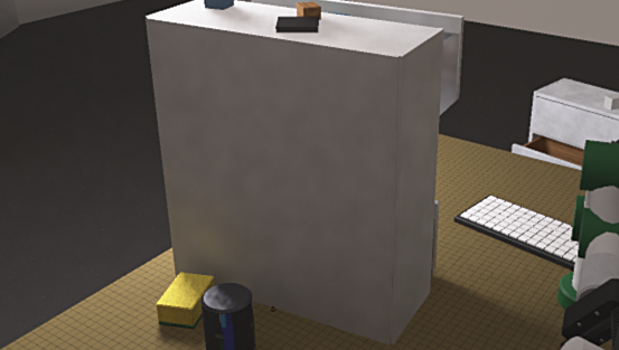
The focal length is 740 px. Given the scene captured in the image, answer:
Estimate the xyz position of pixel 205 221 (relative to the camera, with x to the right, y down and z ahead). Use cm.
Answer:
(-17.2, 7.8, 126.3)

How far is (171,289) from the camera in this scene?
125.1 cm

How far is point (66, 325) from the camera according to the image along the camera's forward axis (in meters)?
1.240

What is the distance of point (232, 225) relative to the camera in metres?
1.234

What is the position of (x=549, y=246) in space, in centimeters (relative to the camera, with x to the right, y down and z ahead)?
(44.9, 13.5, 137.1)

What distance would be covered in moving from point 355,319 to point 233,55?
45.0cm

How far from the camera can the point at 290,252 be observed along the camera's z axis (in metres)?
1.192

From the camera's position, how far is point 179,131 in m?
1.208

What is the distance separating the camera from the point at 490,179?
1.661 m

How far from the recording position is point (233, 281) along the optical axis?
50.65 inches

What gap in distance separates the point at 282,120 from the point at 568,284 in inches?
22.05

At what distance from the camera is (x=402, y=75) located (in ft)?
3.187

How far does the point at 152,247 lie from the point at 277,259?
67.90 inches

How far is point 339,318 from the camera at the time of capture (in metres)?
1.196

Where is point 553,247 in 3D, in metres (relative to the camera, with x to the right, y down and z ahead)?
(0.456, 0.137, 1.367)
